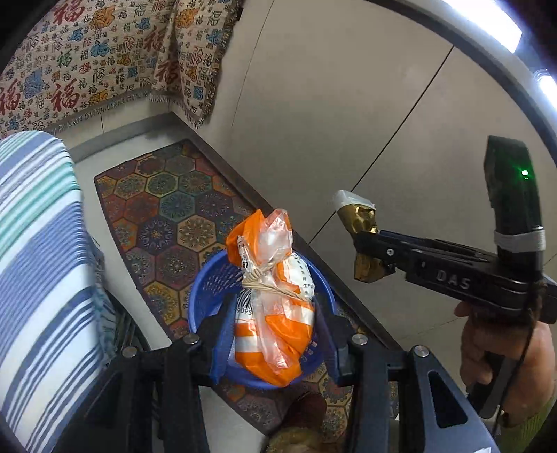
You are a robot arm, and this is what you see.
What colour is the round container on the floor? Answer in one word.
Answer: Blue
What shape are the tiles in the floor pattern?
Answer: The floor tiles are hexagonal.
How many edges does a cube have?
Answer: Twelve edges
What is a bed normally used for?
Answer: A bed is normally used for sleeping or resting.
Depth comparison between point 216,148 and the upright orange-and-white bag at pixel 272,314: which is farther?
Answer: point 216,148
